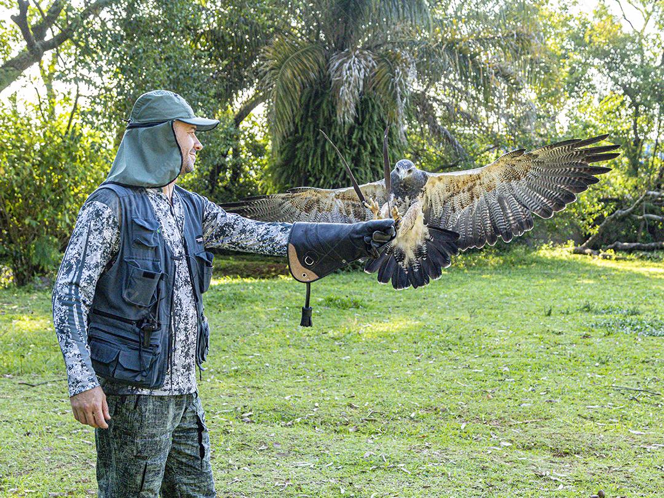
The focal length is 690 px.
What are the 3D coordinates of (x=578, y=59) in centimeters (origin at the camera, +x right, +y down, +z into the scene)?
(788, -607, 2202)

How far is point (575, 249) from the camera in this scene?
64.7 ft

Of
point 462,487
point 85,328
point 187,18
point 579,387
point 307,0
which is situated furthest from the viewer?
point 307,0

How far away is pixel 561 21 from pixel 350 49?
628 inches

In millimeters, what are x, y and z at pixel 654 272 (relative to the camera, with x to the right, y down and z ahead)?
(6962, 511, 14859)

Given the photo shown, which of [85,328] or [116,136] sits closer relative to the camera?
[85,328]

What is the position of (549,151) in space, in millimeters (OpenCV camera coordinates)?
(1424, -637, 4496)

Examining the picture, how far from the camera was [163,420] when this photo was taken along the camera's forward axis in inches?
98.9

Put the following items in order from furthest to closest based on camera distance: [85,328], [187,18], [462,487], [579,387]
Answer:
[187,18]
[579,387]
[462,487]
[85,328]

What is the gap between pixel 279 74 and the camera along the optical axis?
393 inches

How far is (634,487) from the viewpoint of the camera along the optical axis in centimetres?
412

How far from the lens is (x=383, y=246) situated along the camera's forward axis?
112 inches

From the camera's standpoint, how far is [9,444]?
15.3ft

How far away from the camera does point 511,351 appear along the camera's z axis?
730 centimetres

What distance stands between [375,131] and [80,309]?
8.66m

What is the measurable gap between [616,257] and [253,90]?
11102mm

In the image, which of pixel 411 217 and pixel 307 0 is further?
pixel 307 0

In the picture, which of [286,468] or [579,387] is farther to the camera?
[579,387]

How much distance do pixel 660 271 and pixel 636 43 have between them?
9041 mm

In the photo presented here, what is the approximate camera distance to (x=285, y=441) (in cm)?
484

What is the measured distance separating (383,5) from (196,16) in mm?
2999

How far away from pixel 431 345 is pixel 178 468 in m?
5.17

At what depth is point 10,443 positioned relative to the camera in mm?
4672
